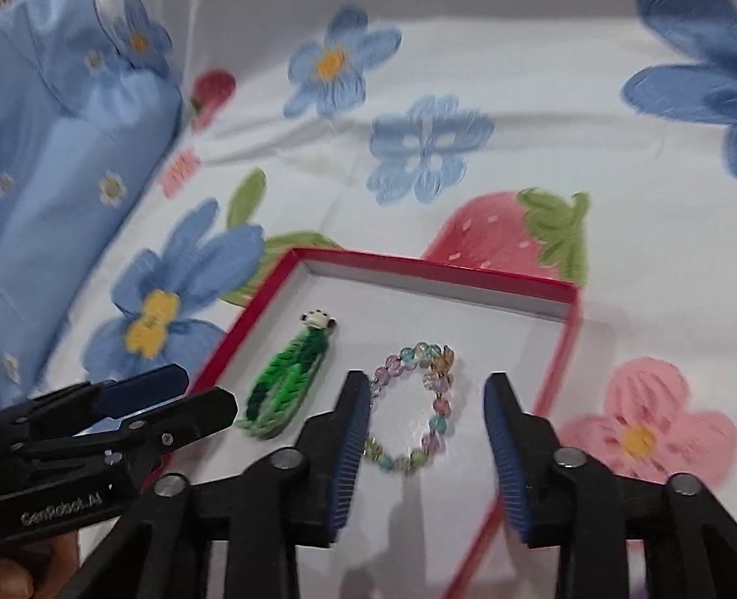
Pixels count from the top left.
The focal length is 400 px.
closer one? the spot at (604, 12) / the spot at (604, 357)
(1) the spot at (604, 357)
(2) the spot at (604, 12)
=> 1
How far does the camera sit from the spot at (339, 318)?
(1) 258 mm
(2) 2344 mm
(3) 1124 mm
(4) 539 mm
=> 1
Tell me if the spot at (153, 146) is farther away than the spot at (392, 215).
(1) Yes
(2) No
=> 1
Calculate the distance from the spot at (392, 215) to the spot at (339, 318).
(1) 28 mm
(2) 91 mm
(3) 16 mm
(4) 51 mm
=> 2
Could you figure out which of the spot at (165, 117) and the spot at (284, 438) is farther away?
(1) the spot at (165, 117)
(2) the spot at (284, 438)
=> 1
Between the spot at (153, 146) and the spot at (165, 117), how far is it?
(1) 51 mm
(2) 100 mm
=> 1
